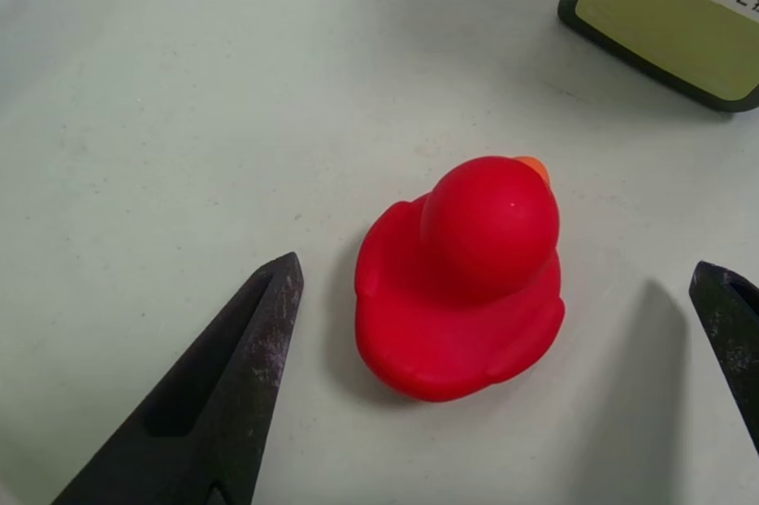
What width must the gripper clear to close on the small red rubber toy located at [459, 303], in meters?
0.043
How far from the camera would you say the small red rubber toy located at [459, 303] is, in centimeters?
10.4
